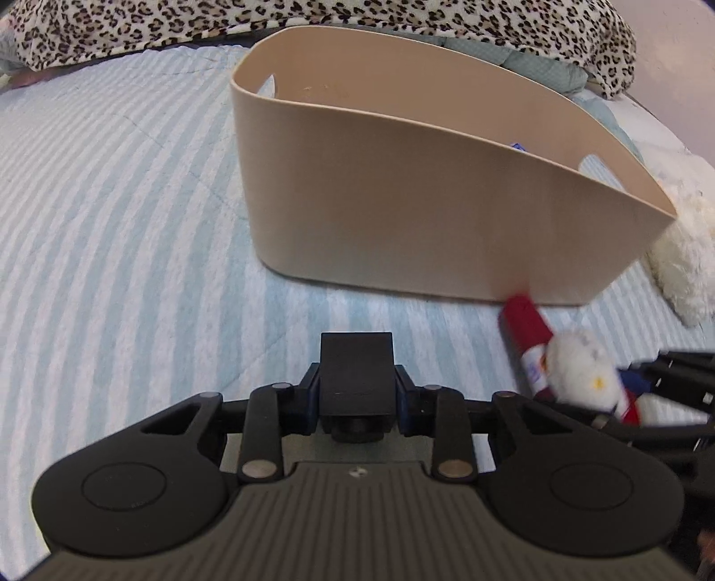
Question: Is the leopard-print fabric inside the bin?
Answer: No, it is behind the bin.

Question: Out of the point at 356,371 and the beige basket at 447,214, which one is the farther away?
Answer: the beige basket

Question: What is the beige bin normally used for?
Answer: Storing or carrying things

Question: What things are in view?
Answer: Beige bin, striped sheet, leopard-print fabric, red and white toy, fluffy white item, black grippers

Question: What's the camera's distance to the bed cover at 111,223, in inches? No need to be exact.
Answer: 7 inches

